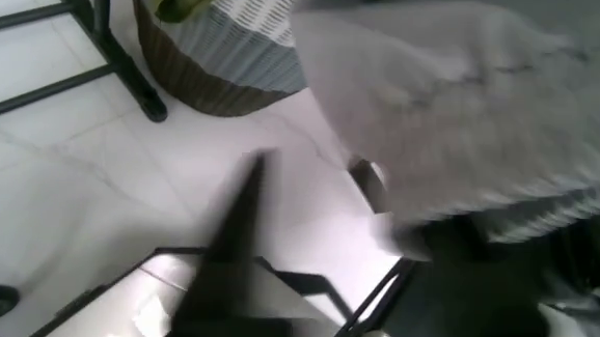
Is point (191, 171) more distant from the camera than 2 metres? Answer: No
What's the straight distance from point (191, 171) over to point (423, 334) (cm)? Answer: 57.6 centimetres
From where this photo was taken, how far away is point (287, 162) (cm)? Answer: 86.8 centimetres
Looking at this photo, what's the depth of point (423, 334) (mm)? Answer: 303 millimetres
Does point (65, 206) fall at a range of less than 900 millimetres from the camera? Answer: Yes
